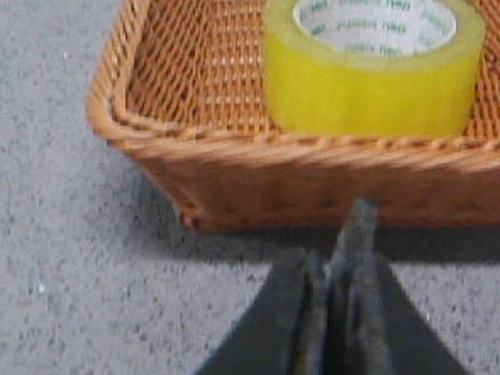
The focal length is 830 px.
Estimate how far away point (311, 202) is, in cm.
34.4
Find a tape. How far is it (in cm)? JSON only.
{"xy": [373, 33], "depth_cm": 46.0}
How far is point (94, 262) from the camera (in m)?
0.345
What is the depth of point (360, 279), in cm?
10.7
